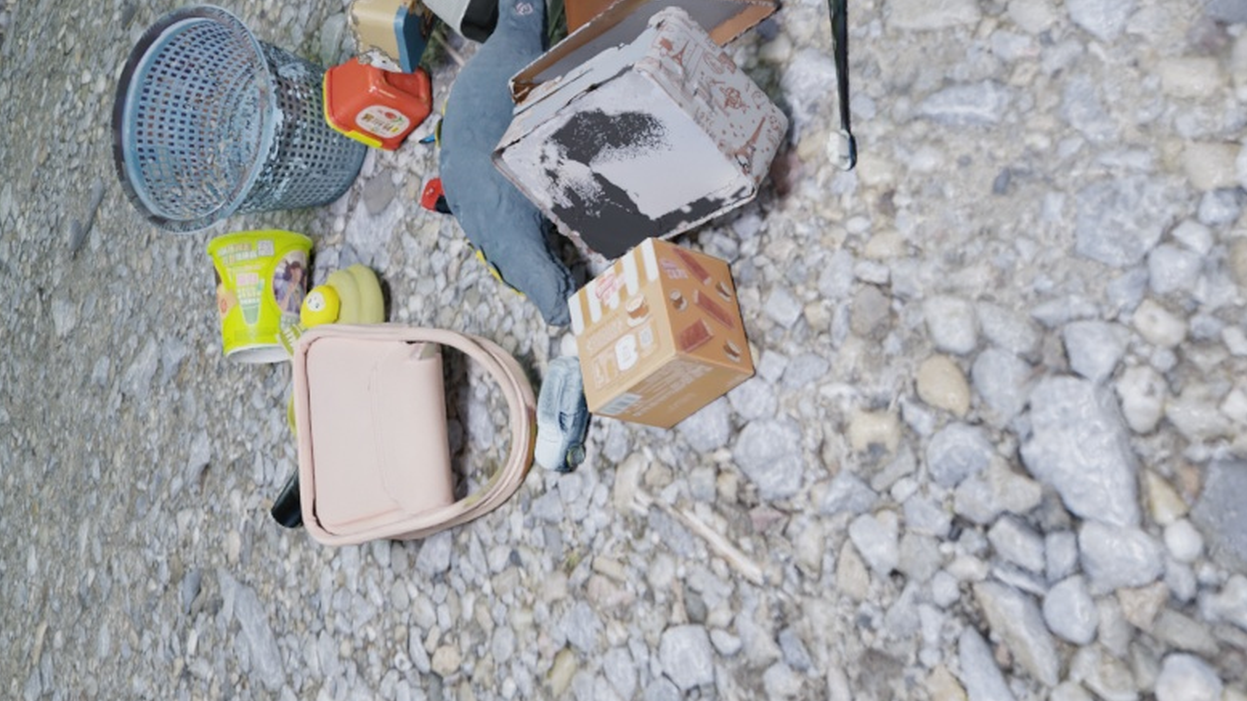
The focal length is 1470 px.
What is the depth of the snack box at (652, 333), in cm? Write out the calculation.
Endpoints: (660, 239), (660, 428)
Actual size ≈ 13.3 cm
Size in the image = 428 - 239 = 189 px
Distance = focal length * actual size / size in the image = 1470 * 13.3 / 189 = 103.4 cm
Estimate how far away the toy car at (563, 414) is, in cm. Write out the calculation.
Endpoints: (565, 355), (562, 473)
Actual size ≈ 9.1 cm
Size in the image = sqrt((565 - 562)^2 + (473 - 355)^2) = 118 px
Distance = focal length * actual size / size in the image = 1470 * 9.1 / 118 = 113.4 cm
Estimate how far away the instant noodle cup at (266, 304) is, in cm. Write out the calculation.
Endpoints: (259, 230), (259, 363)
Actual size ≈ 14.0 cm
Size in the image = 363 - 230 = 133 px
Distance = focal length * actual size / size in the image = 1470 * 14.0 / 133 = 154.7 cm
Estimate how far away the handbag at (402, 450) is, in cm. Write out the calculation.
Endpoints: (296, 434), (534, 434)
Actual size ≈ 20.0 cm
Size in the image = 534 - 296 = 238 px
Distance = focal length * actual size / size in the image = 1470 * 20.0 / 238 = 123.5 cm
